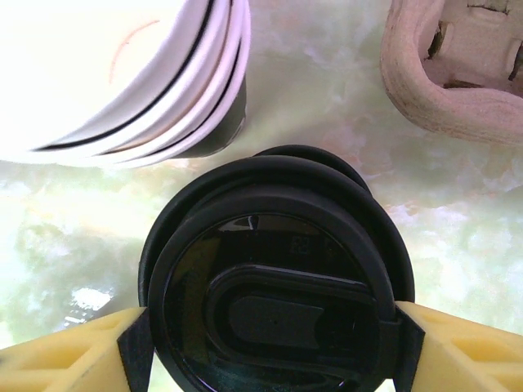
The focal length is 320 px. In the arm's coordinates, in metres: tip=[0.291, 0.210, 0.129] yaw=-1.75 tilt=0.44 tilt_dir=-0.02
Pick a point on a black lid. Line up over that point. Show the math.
Black lid: pixel (269, 278)
Where the gripper would land: (269, 321)
Gap right in the picture ≈ 0.001 m
Gap up in the picture ≈ 0.014 m
Picture right, in the arm's axes = (cos(yaw), sin(yaw)) = (cos(-1.75), sin(-1.75)) = (-0.178, -0.984)
Picture up, in the arm's axes = (-sin(yaw), cos(yaw)) = (0.984, -0.178)
Move = gap right × picture right + gap up × picture up = 0.001 × (-0.178, -0.984) + 0.014 × (0.984, -0.178) = (0.014, -0.003) m
Goal = tip + move = (0.291, 0.210) + (0.014, -0.003) = (0.305, 0.207) m
Length of the move = √(0.014² + (-0.003)²) = 0.014 m
Lined up already (within 0.02 m)? 0.014 < 0.02, so yes
